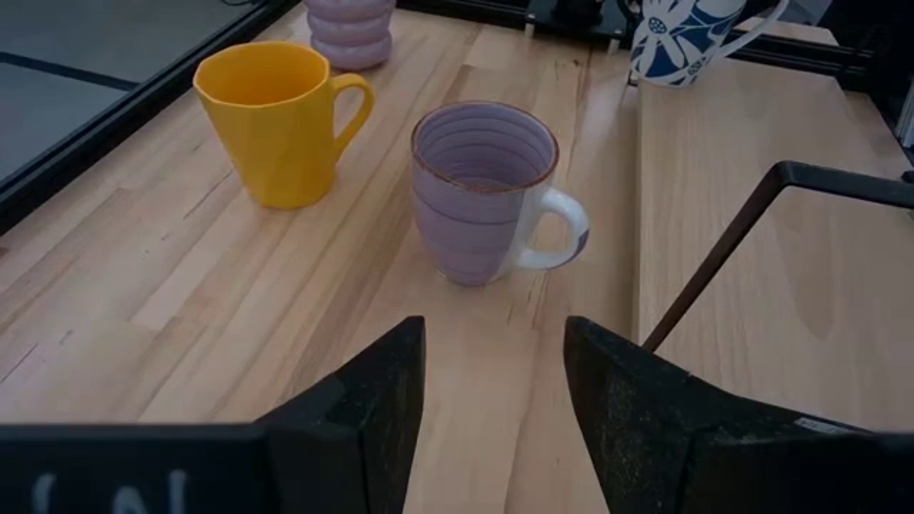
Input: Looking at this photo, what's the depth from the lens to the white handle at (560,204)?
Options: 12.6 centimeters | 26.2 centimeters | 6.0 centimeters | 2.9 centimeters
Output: 26.2 centimeters
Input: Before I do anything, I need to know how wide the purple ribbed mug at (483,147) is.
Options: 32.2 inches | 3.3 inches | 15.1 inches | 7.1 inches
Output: 3.3 inches
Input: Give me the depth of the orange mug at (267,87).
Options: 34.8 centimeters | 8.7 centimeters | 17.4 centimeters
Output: 34.8 centimeters
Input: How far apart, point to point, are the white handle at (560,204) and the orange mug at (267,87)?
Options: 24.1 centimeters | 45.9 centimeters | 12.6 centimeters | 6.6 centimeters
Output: 24.1 centimeters
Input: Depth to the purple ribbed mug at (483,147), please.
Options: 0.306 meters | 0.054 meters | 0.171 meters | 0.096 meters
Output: 0.306 meters
